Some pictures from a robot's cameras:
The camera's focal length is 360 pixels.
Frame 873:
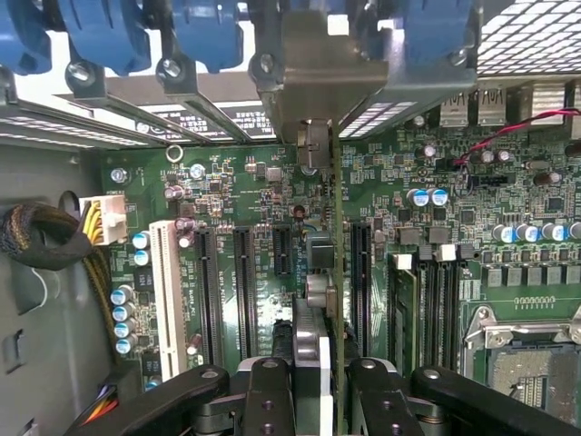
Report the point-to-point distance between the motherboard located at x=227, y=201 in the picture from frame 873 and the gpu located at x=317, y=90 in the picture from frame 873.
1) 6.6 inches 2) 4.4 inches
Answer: 2
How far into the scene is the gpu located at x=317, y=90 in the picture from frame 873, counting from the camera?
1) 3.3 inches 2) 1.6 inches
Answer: 1
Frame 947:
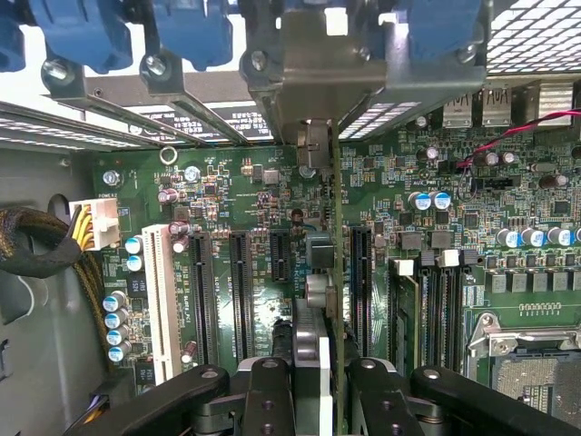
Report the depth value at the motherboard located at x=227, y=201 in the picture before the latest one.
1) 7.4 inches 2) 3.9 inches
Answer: 1
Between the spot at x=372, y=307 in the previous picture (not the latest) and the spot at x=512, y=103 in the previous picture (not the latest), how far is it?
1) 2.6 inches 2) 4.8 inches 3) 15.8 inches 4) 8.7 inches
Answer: 2
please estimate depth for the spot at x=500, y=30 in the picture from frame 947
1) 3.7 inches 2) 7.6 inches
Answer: 1
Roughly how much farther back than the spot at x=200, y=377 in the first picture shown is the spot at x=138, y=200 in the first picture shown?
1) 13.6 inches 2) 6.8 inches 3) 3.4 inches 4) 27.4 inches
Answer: 3
